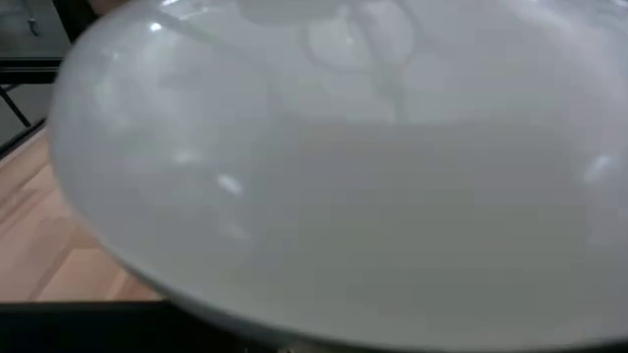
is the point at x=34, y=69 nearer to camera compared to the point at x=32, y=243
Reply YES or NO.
NO
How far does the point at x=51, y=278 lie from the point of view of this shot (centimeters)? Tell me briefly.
I'd say 21 cm.
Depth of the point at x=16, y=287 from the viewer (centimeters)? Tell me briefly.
The depth is 21 cm.
